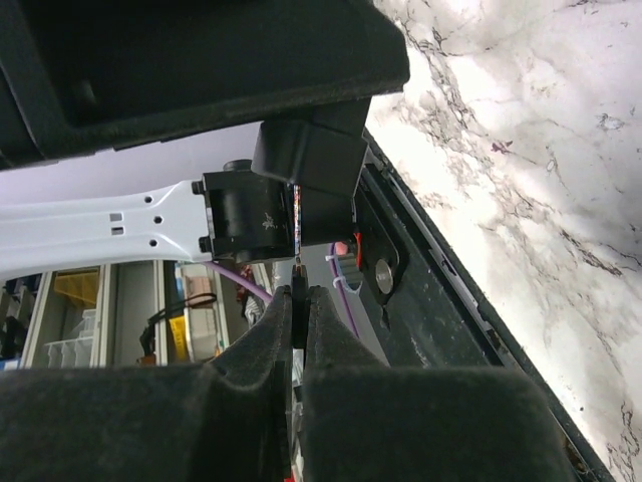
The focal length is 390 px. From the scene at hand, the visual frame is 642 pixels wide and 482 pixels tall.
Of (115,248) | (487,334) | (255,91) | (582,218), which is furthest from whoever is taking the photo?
(115,248)

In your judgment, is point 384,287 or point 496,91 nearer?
point 496,91

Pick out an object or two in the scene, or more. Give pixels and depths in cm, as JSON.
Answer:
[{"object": "key", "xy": [298, 286], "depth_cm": 13.2}]

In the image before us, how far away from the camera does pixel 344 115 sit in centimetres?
10.2

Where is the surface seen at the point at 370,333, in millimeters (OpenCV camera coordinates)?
(48, 93, 407)

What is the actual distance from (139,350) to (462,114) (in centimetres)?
232.9

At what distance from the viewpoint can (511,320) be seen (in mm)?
214

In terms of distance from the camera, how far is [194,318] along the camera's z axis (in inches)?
86.52

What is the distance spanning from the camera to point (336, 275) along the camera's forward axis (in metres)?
0.48

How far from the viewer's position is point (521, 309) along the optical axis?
0.21m

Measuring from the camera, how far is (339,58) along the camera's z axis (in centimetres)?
8.9

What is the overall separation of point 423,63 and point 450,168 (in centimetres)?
7.4

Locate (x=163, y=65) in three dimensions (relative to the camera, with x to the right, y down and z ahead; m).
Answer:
(-0.030, -0.033, 0.073)

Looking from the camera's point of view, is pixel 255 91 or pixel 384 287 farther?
pixel 384 287

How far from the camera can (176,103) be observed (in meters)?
0.07

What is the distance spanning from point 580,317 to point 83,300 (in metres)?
2.60

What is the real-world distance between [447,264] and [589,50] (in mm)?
152

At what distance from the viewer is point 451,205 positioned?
251 mm
